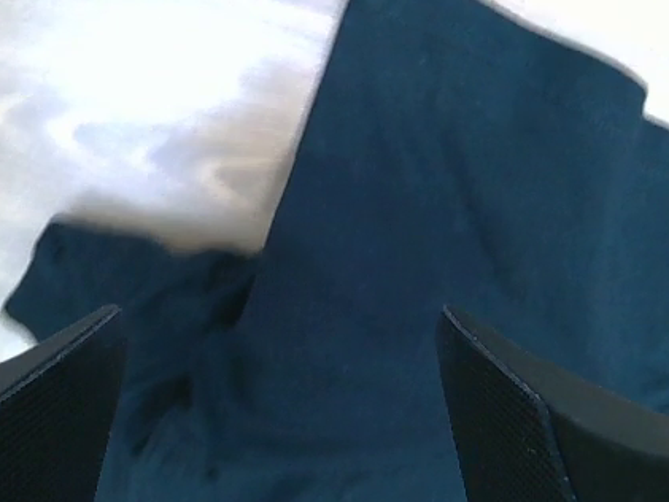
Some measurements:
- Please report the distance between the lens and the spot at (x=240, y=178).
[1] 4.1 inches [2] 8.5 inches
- 2
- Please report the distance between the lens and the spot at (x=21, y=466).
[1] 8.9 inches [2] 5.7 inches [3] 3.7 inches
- 3
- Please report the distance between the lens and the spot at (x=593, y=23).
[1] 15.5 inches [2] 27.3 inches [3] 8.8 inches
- 3
